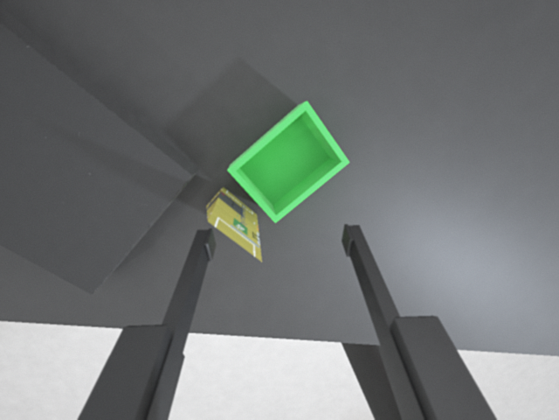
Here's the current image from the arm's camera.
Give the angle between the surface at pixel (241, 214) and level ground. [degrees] 90°.
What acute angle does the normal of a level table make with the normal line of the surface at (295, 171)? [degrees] 0°.
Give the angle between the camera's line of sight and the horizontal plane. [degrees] 71°.
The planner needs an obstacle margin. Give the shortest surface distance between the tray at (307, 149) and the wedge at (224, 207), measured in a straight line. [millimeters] 17 mm.
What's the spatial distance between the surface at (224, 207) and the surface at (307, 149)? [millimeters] 121 mm.
